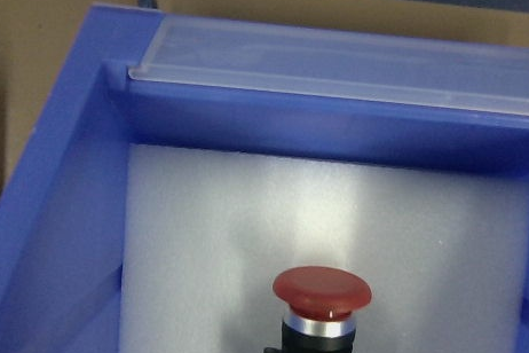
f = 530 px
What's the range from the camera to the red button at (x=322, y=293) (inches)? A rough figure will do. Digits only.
8
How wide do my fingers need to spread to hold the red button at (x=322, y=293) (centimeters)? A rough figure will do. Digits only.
4
